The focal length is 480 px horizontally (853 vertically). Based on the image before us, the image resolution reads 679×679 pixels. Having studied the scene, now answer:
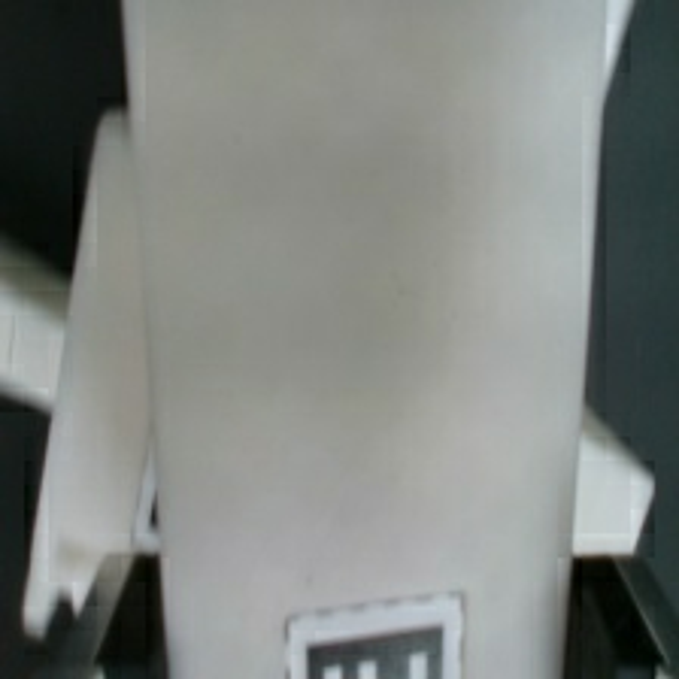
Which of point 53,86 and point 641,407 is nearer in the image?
point 53,86

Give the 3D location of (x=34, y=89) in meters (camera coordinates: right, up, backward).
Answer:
(-0.132, 0.059, -0.205)

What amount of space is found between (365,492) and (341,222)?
22 millimetres

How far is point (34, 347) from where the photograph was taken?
0.605 feet

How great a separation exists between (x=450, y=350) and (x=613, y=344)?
22.2 cm

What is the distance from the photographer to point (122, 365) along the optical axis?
111 mm

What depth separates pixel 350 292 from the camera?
0.064 meters

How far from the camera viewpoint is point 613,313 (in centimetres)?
24.7

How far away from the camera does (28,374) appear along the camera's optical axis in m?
0.186

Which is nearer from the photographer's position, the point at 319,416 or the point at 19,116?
the point at 319,416

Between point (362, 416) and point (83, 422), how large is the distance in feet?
0.258

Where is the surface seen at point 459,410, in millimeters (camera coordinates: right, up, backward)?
(16, -6, -67)

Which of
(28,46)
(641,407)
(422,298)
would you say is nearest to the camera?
(422,298)

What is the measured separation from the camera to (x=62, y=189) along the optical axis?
21.2cm

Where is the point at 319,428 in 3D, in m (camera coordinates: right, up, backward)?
(-0.003, -0.007, -0.067)

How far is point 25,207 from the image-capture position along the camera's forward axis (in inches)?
8.33

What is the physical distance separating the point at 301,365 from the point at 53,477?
8.2 cm

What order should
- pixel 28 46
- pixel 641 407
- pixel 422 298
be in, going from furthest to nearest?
pixel 641 407 > pixel 28 46 > pixel 422 298

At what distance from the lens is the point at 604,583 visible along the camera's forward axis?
7.7 centimetres

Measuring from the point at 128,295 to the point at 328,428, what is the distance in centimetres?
6.4

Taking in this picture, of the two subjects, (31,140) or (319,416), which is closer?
(319,416)

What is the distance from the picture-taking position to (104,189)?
0.345 ft

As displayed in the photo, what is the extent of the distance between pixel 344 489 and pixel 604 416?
23.2 cm
